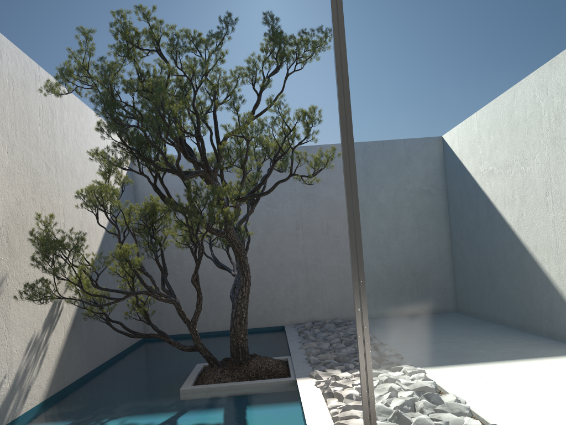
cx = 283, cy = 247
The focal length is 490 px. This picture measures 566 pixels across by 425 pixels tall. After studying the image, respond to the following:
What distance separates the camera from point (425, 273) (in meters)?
1.72

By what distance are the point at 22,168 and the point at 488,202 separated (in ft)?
12.4

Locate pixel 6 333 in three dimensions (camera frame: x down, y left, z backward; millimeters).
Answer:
(639, 2056, -3641)

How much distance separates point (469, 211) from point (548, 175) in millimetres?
312

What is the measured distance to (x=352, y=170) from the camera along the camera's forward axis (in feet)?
5.59

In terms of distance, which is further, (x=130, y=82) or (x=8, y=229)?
(x=8, y=229)

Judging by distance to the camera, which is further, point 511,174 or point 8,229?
point 8,229

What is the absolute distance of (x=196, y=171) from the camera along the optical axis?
13.4 feet

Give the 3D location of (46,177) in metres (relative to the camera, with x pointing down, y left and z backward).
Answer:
(-0.64, 2.18, -4.50)

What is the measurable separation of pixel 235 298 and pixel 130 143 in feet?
5.43

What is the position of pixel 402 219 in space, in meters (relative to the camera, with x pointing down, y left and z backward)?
(-0.10, -0.42, -1.72)

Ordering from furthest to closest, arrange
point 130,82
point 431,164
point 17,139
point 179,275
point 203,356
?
point 179,275 > point 203,356 > point 17,139 > point 130,82 > point 431,164

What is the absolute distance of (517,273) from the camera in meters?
1.72

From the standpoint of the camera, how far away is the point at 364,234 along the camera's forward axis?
5.62 ft

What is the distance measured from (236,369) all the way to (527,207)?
3.26m

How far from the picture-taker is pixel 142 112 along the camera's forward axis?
452 centimetres

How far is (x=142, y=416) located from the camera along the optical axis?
143 inches

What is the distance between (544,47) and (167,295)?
363 cm

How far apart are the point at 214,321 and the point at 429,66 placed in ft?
20.5

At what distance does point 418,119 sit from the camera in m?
1.73

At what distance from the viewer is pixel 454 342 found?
1713 mm

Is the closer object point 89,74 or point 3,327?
point 3,327

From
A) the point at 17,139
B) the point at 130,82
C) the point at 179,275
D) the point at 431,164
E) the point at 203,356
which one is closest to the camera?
the point at 431,164
